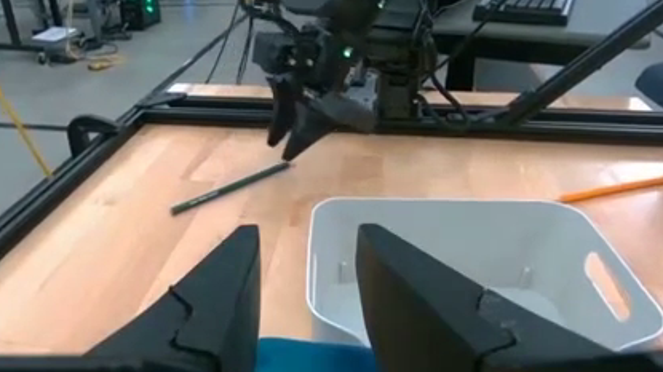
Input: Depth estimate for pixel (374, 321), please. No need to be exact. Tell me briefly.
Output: It's roughly 4 inches from the lens.
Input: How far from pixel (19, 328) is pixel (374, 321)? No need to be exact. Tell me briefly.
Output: I get 15 inches.
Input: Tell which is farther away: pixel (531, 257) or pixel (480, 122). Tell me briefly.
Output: The more distant is pixel (480, 122).
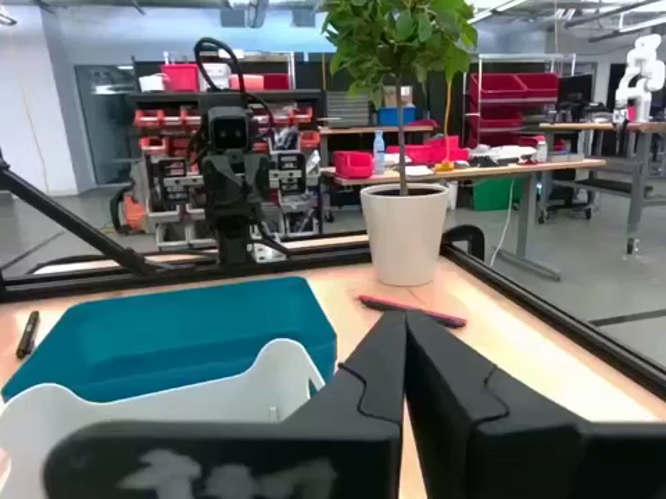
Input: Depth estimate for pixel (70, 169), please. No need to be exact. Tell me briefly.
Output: It's roughly 203 inches from the lens.
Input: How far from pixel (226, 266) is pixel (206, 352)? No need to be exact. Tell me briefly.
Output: I get 10 inches.
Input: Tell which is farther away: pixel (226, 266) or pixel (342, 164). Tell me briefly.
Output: The more distant is pixel (342, 164).
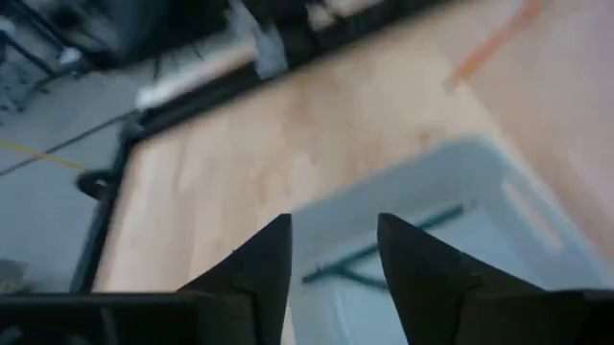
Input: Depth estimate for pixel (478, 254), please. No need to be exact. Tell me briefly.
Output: It's roughly 10 inches from the lens.
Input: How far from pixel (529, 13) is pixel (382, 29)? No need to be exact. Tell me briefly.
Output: I get 7 inches.
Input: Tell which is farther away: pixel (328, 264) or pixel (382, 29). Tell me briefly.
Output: The more distant is pixel (382, 29).
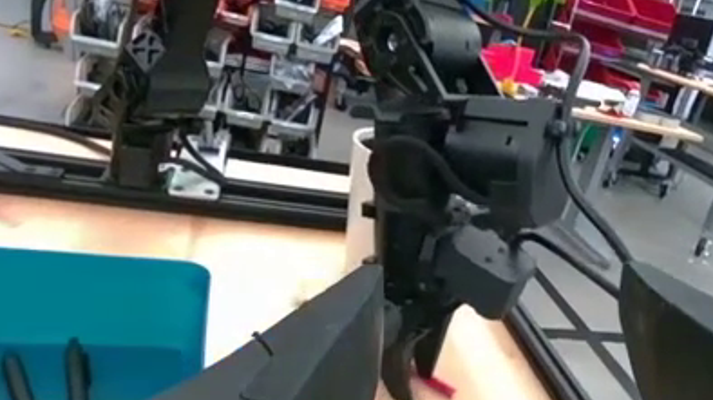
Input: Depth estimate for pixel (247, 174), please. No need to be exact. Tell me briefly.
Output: It's roughly 30 inches from the lens.
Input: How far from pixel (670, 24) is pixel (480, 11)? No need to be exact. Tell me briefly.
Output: I get 173 inches.
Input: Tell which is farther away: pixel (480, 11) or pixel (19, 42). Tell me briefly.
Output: The more distant is pixel (19, 42).
